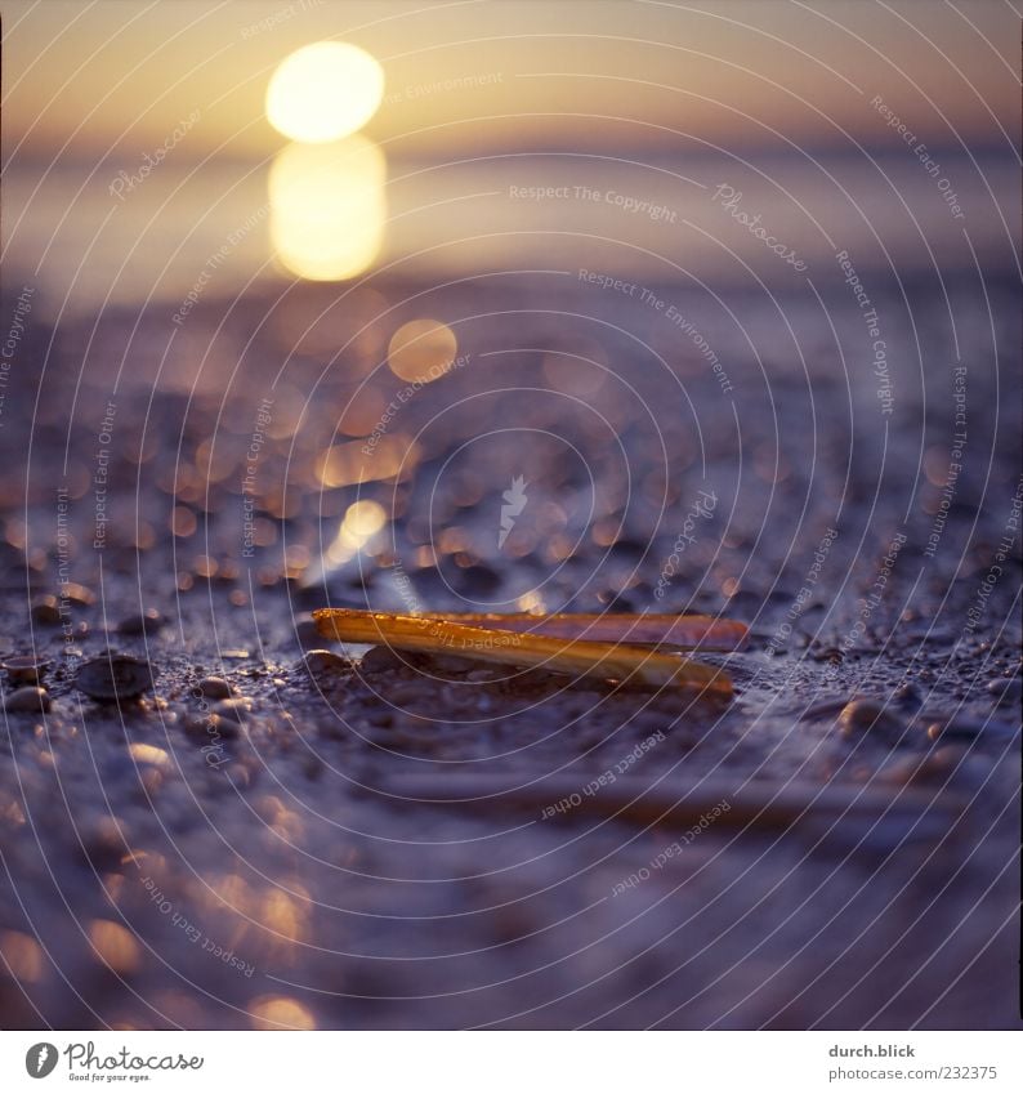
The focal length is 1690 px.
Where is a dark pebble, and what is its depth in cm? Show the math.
Position in the image: (115, 678)
Endpoints: (75, 679), (156, 674)
Apparent size = √((156 − 75)² + (679 − 674)²) = 81 px
Actual size ≈ 2.4 cm
Distance = focal length × actual size / apparent size = 1690 × 2.4 / 81 = 50.1 cm
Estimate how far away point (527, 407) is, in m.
0.688
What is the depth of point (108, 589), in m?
0.538
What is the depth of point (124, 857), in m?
0.452
